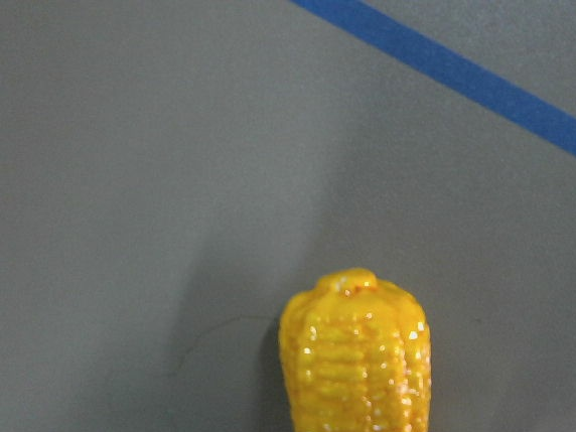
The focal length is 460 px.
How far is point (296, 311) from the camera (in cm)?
12.4
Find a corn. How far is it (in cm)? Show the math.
Location: (354, 332)
Opposite edges: (284, 375), (429, 375)
Size in pixels = 429 - 284 = 145 px
Actual size ≈ 3.8 cm
Distance from the camera = focal length * actual size / size in pixels = 460 * 3.8 / 145 = 12.1 cm
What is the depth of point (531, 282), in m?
0.15
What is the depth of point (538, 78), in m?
0.14
